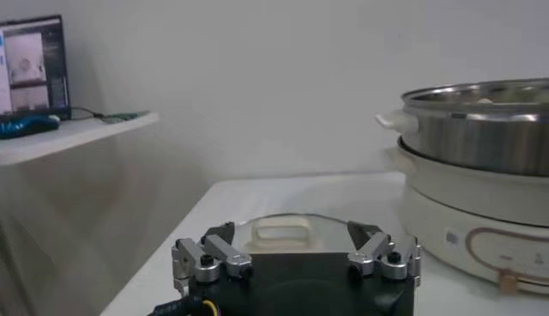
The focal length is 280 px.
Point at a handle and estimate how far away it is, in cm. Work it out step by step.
Pixel: (397, 121)
Edges: (377, 121), (418, 121)
Apparent size = 418 − 377 = 41 px
Real size ≈ 5.4 cm
Distance = focal length × real size / apparent size = 280 × 5.4 / 41 = 36.9 cm
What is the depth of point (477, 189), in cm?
32.0
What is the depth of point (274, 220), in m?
0.412
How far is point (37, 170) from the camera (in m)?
0.869
